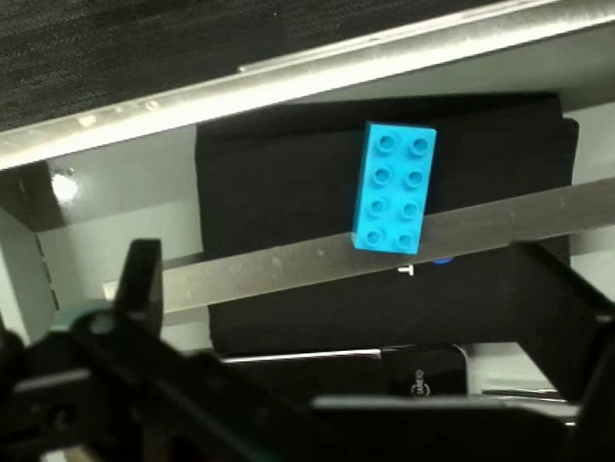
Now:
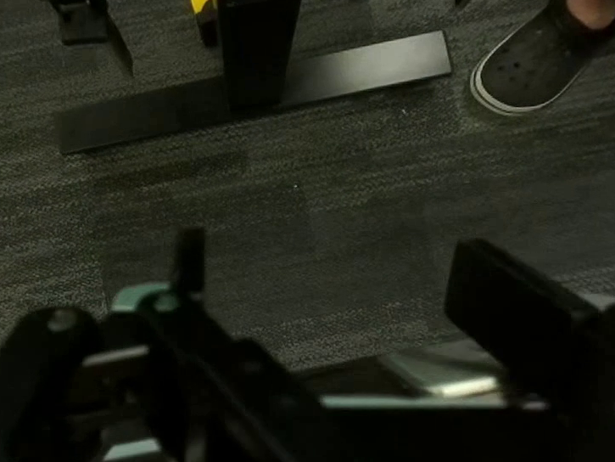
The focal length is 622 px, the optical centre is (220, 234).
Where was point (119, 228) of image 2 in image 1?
[119, 60]
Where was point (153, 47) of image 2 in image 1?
out of view
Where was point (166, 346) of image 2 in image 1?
on the gripper
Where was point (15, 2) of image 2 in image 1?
out of view
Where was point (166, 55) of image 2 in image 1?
out of view
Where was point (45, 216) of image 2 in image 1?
[53, 51]
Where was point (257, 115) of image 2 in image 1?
out of view
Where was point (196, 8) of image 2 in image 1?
out of view
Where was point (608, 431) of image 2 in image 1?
on the gripper
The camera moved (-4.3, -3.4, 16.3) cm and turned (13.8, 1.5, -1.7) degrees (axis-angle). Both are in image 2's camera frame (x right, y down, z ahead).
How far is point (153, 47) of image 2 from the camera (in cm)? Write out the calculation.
Match in image 1: out of view, so can't triangulate
Depth by eye ≈ 101.8 cm
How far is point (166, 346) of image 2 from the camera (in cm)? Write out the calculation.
Match in image 1: it moves with the camera, so can't triangulate
Depth by eye ≈ 10.6 cm
